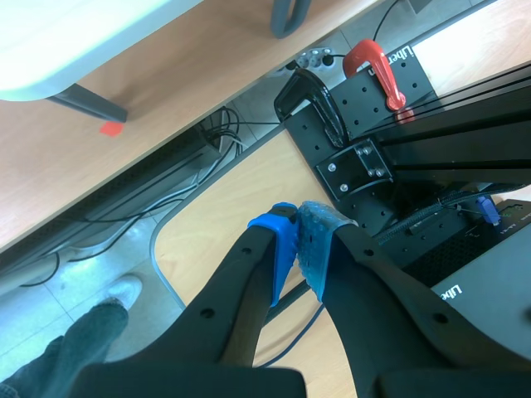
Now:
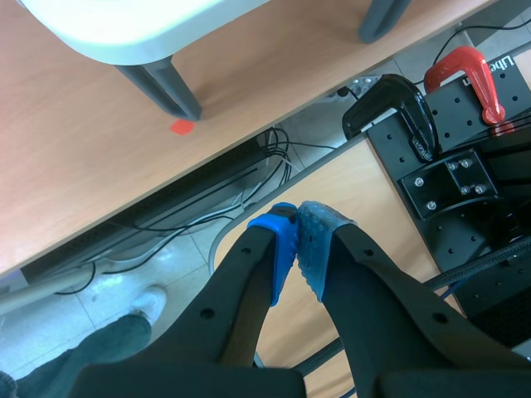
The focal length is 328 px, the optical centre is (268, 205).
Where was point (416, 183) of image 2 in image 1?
[330, 169]
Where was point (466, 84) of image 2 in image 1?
[372, 74]
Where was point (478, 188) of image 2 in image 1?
[378, 172]
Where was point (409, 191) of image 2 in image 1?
[324, 176]
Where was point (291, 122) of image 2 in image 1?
[243, 98]
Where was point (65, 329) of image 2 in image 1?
[38, 318]
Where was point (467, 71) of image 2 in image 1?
[371, 62]
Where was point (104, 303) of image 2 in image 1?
[73, 290]
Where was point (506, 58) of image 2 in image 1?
[406, 48]
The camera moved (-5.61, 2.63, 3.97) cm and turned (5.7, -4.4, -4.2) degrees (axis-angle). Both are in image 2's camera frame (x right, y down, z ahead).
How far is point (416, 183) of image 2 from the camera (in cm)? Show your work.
In image 1: (330, 169)
Lens distortion: small
Corrected for the turn = (330, 169) rotated by (-5.7, 4.4, 4.2) degrees = (357, 207)
Parallax in x = 357 - 416 = -59 px
Pixels from centre = 357 - 268 = 89 px
Depth = (focal length · move right - pixels from centre · move ahead) / parallax = (328 · (-5.61) - 89 · 3.97) / (-59) = (-1840.08 - 353.33) / (-59) = -2193.41 / (-59) = 37.2 cm
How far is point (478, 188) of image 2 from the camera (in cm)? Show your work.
In image 1: (378, 172)
Lens distortion: small
Corrected for the turn = (378, 172) rotated by (-5.7, 4.4, 4.2) degrees = (407, 214)
Parallax in x = 407 - 478 = -71 px
Pixels from centre = 407 - 268 = 139 px
Depth = (focal length · move right - pixels from centre · move ahead) / parallax = (328 · (-5.61) - 139 · 3.97) / (-71) = (-1840.08 - 551.83) / (-71) = -2391.91 / (-71) = 33.7 cm
